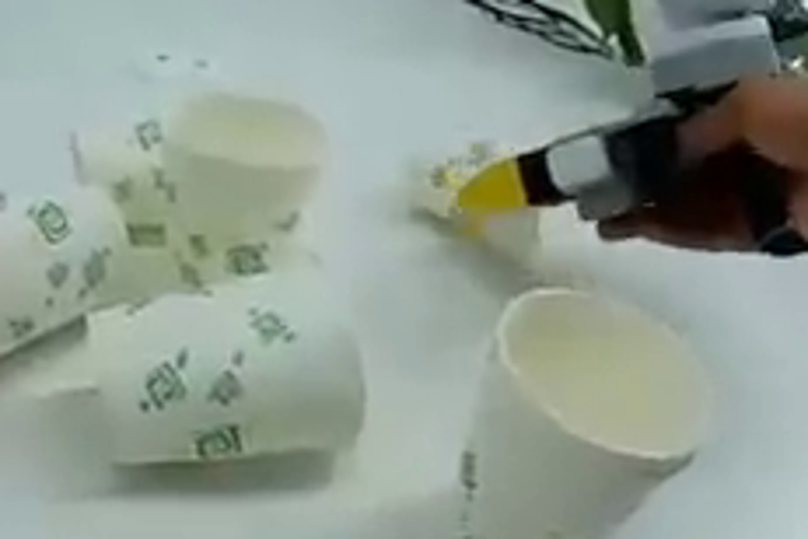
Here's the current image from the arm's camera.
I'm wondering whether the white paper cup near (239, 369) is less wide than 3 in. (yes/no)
yes

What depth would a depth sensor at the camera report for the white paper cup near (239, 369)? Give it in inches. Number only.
9.1

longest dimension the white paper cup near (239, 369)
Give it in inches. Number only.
3.4

